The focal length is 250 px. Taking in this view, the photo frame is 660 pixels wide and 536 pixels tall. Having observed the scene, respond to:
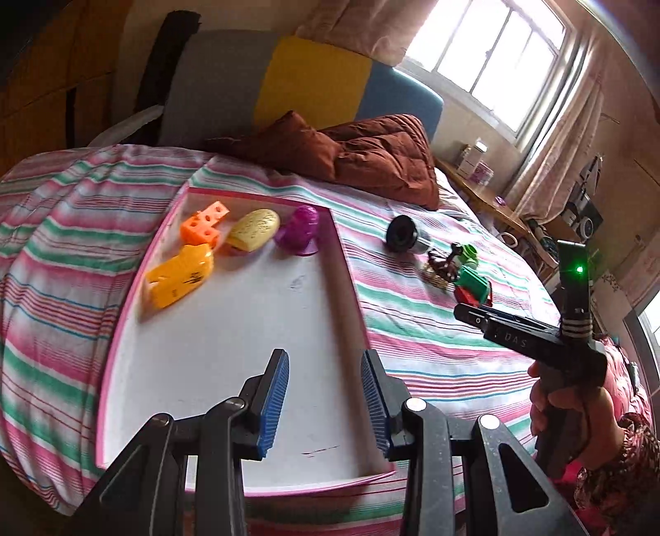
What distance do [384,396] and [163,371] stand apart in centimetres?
15.7

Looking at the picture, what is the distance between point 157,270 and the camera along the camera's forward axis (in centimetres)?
17.9

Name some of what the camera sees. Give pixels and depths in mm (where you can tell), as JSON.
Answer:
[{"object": "orange holed block", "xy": [203, 225], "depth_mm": 232}, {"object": "brown quilt", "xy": [371, 153], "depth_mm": 469}, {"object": "purple toy", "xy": [300, 231], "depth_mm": 274}, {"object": "wooden side table", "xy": [486, 197]}, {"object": "yellow-orange toy", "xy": [179, 280], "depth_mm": 182}]

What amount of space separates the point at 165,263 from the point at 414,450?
21.5 centimetres

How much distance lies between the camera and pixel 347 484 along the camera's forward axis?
117 mm

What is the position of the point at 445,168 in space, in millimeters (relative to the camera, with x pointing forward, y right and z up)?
(1074, 612, 607)

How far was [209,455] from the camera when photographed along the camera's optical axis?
0.171 ft

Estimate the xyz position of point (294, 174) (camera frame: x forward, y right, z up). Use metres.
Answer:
(0.413, -0.053, 0.200)

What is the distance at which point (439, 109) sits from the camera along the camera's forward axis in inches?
32.26

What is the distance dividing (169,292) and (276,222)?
5.52 inches

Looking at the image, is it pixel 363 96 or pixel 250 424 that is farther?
pixel 363 96

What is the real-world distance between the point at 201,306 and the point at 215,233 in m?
0.079

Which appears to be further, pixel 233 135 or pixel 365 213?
pixel 233 135

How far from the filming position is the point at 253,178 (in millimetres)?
375

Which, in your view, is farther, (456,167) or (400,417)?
(456,167)

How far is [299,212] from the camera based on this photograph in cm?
26.8

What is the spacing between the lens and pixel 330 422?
0.170 metres

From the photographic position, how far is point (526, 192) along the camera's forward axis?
1222 mm
